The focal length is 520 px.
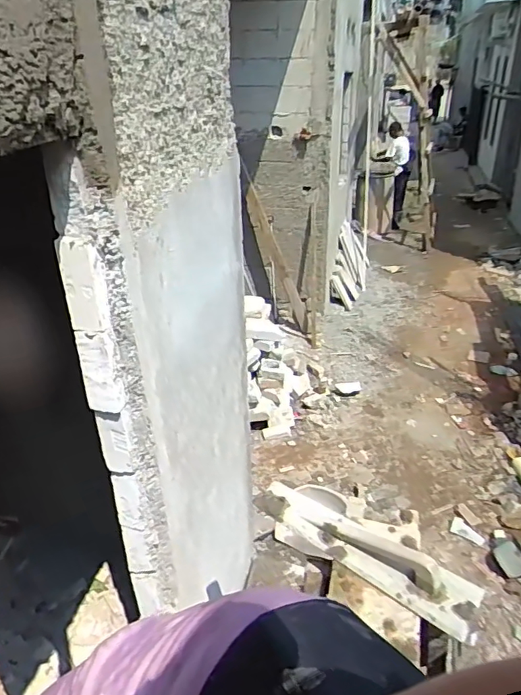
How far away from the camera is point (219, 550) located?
2.058m

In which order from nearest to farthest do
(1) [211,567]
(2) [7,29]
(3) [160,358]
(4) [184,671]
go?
1. (4) [184,671]
2. (2) [7,29]
3. (3) [160,358]
4. (1) [211,567]

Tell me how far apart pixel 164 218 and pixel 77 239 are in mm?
354

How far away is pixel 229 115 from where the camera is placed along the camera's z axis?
1.705 meters

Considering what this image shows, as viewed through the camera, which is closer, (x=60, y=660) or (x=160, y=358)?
(x=160, y=358)

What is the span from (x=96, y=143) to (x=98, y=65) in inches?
5.55

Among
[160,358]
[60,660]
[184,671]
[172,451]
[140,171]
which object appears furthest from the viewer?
[60,660]

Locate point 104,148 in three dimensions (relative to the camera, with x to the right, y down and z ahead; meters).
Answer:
(-0.293, -0.375, 0.972)

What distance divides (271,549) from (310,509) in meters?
1.814

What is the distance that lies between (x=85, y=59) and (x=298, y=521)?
982 millimetres

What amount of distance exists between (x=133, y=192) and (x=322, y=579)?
0.920 metres

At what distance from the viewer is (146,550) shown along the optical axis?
1435 millimetres

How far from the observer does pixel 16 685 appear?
2251mm

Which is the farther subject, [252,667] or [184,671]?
[184,671]

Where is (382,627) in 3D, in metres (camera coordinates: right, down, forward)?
(0.222, 0.507, 0.934)

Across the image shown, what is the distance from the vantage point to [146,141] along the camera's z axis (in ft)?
3.892

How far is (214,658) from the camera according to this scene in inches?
11.24

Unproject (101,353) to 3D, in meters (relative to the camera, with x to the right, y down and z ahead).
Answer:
(-0.346, 0.014, 1.120)

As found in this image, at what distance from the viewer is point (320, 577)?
3.554 ft

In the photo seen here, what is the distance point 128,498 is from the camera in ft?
4.414

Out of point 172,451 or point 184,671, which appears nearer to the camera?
point 184,671

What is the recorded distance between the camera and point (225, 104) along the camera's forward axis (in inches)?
65.95

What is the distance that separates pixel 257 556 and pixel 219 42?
7.687 feet
